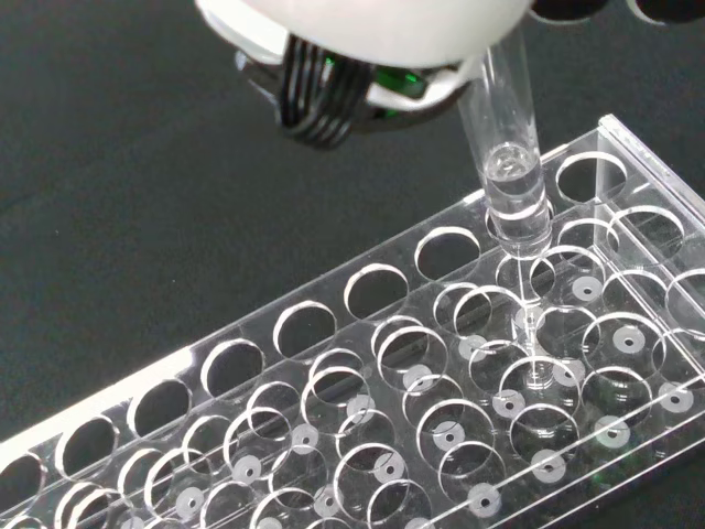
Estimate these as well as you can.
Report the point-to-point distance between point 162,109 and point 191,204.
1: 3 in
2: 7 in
1: 3 in

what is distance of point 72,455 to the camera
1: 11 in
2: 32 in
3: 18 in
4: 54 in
1: 11 in

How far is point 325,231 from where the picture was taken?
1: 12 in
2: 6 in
1: 12 in

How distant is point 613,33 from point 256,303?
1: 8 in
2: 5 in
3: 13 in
1: 8 in

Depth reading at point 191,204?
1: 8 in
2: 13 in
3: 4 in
2: 13 in

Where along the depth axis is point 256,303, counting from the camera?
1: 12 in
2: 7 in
1: 12 in

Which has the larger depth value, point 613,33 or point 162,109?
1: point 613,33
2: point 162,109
2: point 162,109

